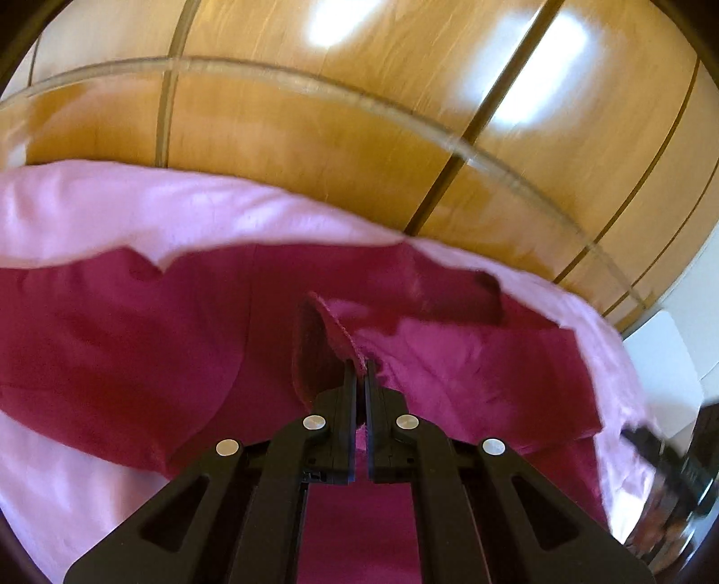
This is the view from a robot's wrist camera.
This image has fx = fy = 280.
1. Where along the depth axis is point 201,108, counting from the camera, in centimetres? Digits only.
20.8
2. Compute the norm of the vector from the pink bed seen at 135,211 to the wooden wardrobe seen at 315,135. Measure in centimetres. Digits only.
19.8
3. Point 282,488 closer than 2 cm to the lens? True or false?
False.
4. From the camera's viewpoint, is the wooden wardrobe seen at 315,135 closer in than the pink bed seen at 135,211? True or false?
False.
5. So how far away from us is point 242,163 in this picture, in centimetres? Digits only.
26.8
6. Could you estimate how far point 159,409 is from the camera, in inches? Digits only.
4.3
